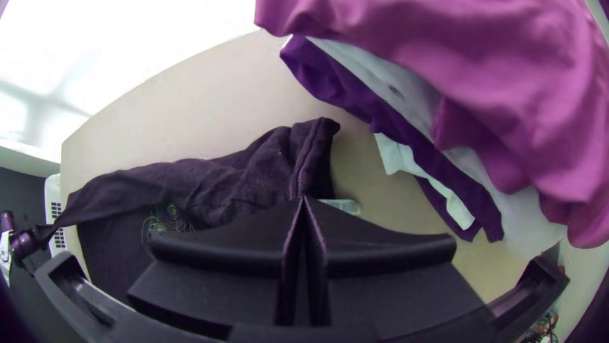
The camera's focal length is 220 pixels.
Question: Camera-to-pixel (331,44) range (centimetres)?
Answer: 13.7

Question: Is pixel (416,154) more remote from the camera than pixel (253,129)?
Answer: nope

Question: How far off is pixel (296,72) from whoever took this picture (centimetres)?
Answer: 19.0

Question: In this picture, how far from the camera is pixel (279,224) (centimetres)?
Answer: 6.2

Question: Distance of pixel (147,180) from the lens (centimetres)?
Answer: 24.5

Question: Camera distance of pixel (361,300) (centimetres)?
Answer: 3.2

